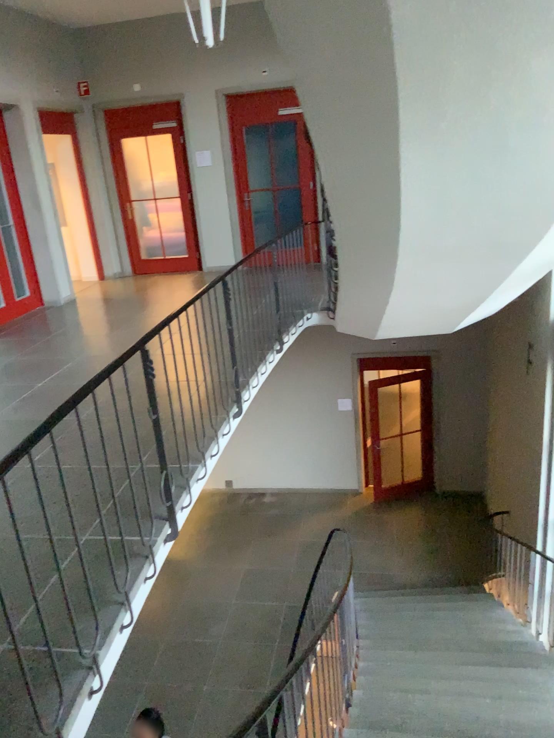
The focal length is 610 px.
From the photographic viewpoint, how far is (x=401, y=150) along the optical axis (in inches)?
94.3

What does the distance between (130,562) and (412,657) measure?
3061 mm

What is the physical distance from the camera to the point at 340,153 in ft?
8.44

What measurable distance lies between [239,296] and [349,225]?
122cm

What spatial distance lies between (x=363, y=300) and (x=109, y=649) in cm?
321

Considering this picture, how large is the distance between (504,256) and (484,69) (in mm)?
1868

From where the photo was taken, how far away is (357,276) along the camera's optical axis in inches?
169

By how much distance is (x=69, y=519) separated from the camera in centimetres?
189

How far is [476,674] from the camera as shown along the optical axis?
14.9 ft

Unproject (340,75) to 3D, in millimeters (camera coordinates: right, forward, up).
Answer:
(217, 2053, 959)

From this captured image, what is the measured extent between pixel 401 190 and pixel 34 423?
2.96 meters

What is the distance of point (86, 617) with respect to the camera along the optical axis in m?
2.37

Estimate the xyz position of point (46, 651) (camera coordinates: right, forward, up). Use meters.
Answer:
(-0.82, 2.20, -1.04)

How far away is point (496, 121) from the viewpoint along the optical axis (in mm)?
2186

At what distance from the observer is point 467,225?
10.2 ft

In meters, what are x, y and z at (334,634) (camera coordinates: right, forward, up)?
(0.30, 3.08, -1.37)

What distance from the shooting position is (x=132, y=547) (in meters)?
2.83
